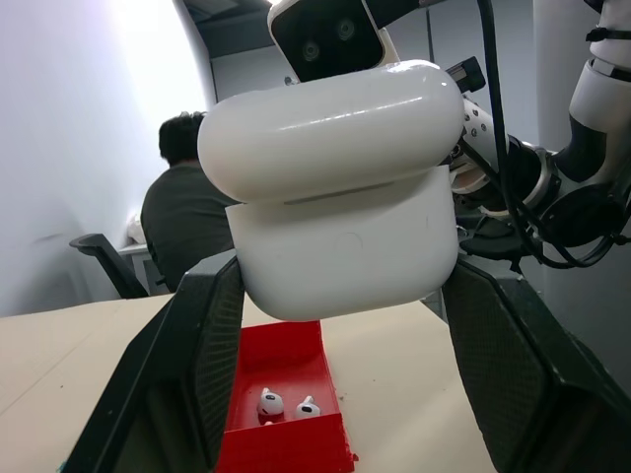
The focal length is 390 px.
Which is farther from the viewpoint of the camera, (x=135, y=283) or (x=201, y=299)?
(x=135, y=283)

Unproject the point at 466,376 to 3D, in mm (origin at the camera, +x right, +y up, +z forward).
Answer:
(33, -30, 82)

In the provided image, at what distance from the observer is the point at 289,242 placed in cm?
8.6

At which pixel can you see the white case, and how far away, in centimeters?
(345, 247), 8.5 centimeters

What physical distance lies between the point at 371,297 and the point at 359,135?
3.6 cm

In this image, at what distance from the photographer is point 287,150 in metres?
0.07

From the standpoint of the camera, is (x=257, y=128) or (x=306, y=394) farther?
(x=306, y=394)

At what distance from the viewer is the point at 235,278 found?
89 millimetres

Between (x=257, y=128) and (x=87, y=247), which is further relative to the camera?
(x=87, y=247)

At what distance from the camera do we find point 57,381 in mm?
388

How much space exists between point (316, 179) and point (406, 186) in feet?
0.07

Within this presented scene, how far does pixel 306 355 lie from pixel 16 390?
292 millimetres

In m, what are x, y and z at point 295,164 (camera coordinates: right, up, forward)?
(-0.003, 0.014, 0.074)

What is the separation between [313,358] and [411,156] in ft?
0.99

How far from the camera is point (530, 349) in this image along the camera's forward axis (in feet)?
0.20

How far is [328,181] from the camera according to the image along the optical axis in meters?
0.08

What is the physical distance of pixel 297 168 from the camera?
7.4 centimetres

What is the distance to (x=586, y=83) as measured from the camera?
0.27 meters
